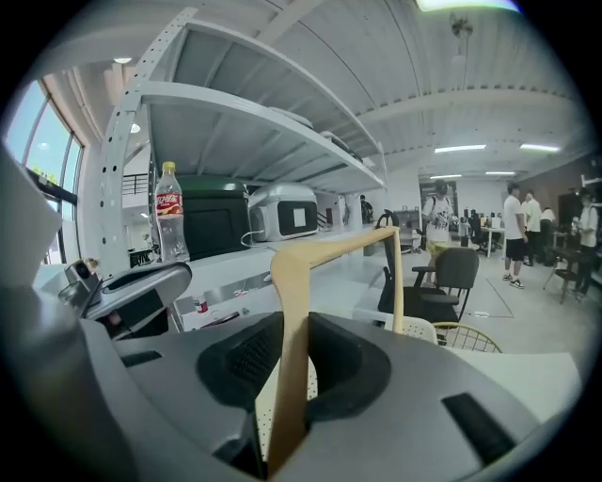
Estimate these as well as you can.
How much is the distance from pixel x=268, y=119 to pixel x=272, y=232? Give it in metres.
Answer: About 0.391 m.
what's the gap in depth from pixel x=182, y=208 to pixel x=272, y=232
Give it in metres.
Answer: About 0.304 m.
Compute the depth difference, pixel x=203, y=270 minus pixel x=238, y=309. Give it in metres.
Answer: About -0.460 m.
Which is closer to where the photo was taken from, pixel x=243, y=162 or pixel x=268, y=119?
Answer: Pixel x=268, y=119.
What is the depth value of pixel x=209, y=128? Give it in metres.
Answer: About 0.327 m.
